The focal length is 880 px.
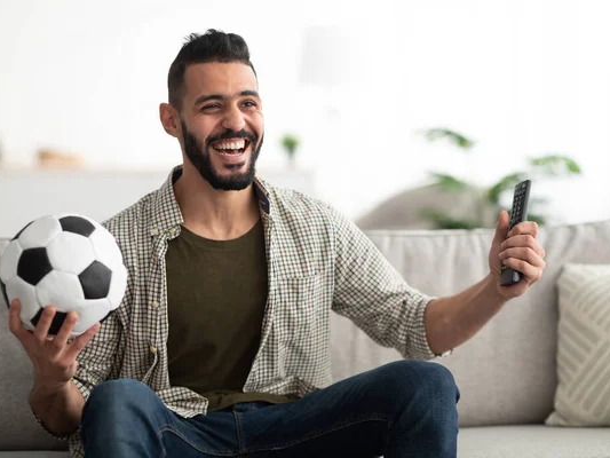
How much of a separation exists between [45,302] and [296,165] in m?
3.57

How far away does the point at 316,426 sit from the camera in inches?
63.6

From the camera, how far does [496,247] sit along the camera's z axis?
1.69 meters

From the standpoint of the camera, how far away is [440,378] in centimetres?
152

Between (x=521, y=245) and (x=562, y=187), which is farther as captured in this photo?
(x=562, y=187)

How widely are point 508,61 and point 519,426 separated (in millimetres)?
3511

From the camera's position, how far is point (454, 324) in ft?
5.77

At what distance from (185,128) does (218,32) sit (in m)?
0.22

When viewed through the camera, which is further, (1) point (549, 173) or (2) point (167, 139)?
(2) point (167, 139)

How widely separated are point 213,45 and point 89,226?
23.3 inches

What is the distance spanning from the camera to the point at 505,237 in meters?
1.67

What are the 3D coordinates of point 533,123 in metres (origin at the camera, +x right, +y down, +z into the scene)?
(1.32, -0.61, 5.10)

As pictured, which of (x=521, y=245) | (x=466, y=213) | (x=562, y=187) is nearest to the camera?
(x=521, y=245)

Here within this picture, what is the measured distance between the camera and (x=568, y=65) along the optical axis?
5036mm

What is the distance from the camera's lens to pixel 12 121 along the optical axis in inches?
208

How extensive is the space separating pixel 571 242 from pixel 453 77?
127 inches

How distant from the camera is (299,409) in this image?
65.4 inches

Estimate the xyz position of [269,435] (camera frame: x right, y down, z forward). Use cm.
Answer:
(-7, 38, 163)

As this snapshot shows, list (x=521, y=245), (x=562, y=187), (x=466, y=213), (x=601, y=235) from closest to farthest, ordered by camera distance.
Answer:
1. (x=521, y=245)
2. (x=601, y=235)
3. (x=466, y=213)
4. (x=562, y=187)

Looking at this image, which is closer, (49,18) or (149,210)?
(149,210)

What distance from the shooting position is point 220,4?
529 cm

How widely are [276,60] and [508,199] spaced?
75.5 inches

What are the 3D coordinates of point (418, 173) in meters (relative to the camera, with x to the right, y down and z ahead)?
(0.67, -0.33, 5.23)
